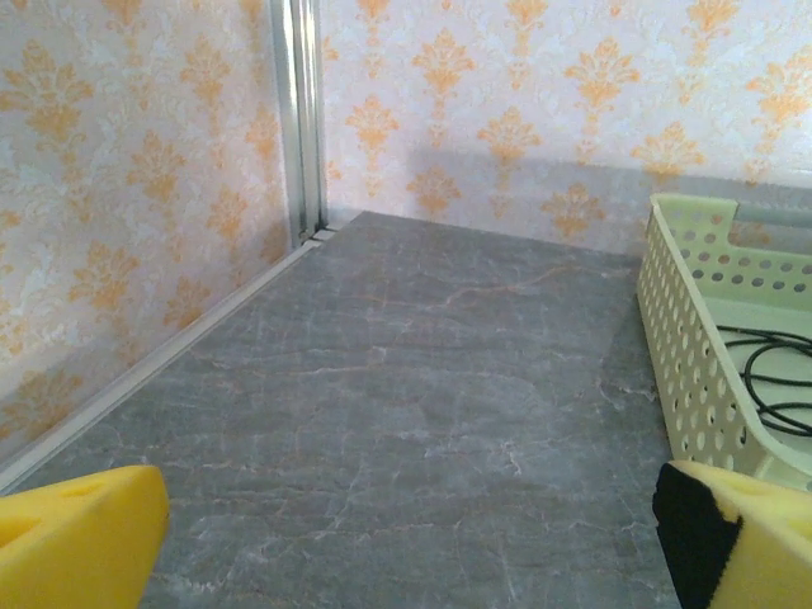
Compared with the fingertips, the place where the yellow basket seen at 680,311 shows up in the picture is higher.
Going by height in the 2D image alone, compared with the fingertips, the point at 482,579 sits lower.
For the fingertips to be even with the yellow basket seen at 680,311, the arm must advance 18 centimeters.
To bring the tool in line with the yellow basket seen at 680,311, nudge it right.
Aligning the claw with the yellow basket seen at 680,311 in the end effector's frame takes 15 centimeters right and 5 centimeters down.
